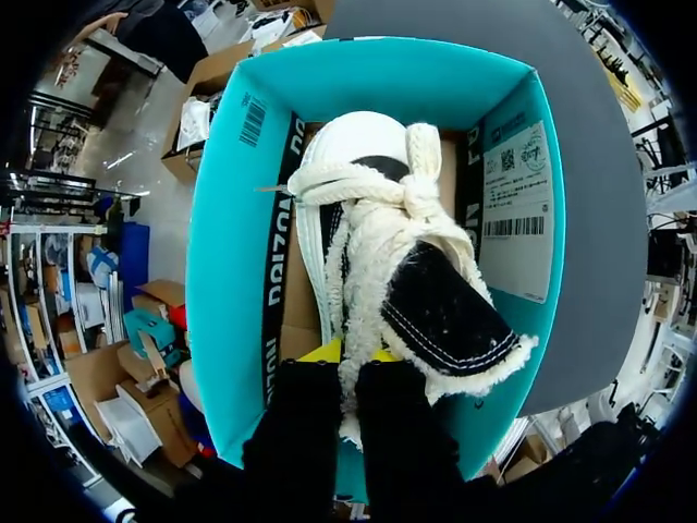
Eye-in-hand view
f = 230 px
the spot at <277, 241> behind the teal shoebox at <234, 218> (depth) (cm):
6
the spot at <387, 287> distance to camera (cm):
10
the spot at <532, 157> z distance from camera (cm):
10
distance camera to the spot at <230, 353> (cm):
16
